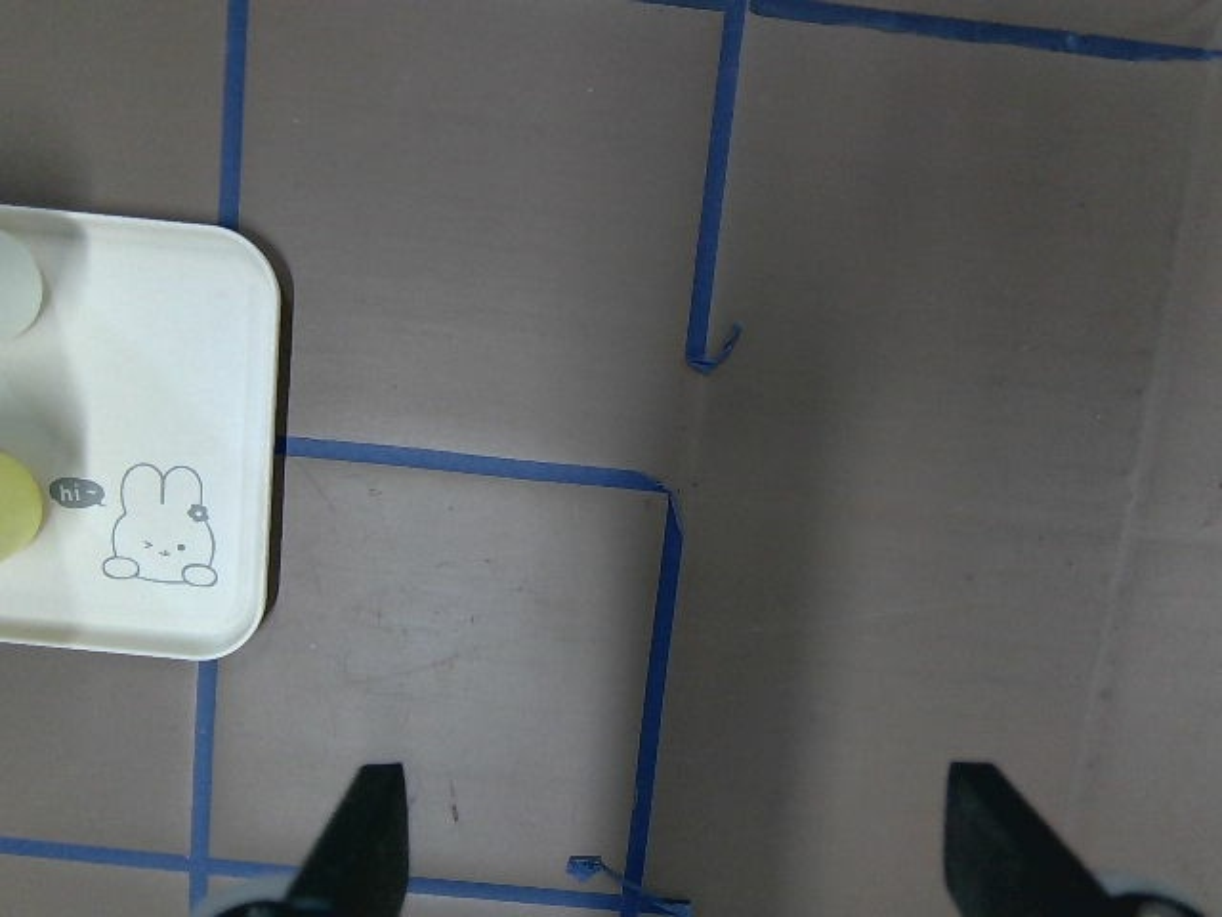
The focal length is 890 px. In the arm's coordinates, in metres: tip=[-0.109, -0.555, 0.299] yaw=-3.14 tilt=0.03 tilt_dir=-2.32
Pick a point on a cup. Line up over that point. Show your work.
Cup: pixel (20, 488)
Going straight down, the gripper lands at: (631, 518)
Gap right in the picture ≈ -0.306 m
Gap up in the picture ≈ 0.025 m
Picture right, in the arm's axes = (cos(yaw), sin(yaw)) = (cos(-3.14), sin(-3.14)) = (-1.000, -0.002)
Picture up, in the arm's axes = (-sin(yaw), cos(yaw)) = (0.002, -1.000)
Move = gap right * picture right + gap up * picture up = -0.306 * (-1.000, -0.002) + 0.025 * (0.002, -1.000) = (0.306, -0.024) m
New position = tip + move = (-0.109, -0.555) + (0.306, -0.024) = (0.197, -0.579) m
Distance to move = sqrt(0.306^2 + (-0.024)^2) = 0.307 m
Lined up to begin with (within 0.02 m)? 0.307 >= 0.02, so no
